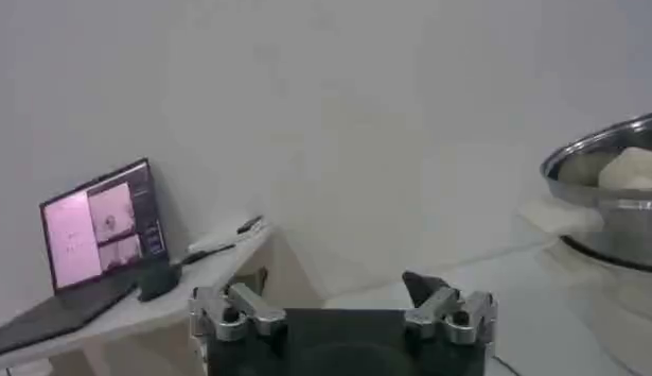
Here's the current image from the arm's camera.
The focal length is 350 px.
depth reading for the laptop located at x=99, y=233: 33.6 in
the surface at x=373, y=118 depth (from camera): 27.6 in
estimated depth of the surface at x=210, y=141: 31.4 in
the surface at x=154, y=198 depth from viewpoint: 32.0 in
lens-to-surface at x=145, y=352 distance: 38.3 in
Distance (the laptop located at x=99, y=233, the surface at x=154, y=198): 7.4 in
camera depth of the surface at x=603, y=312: 14.7 in
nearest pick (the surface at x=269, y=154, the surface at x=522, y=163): the surface at x=522, y=163
